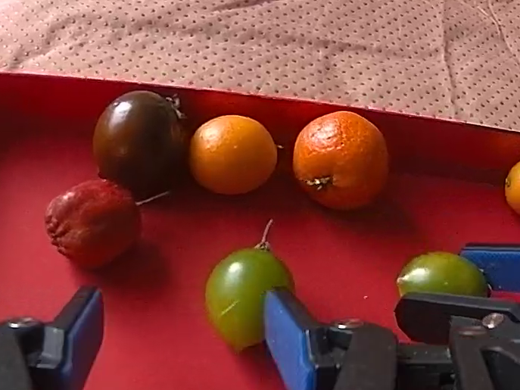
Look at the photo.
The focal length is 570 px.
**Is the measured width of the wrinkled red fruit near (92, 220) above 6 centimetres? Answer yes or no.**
No

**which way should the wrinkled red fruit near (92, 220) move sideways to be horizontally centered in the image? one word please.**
Right

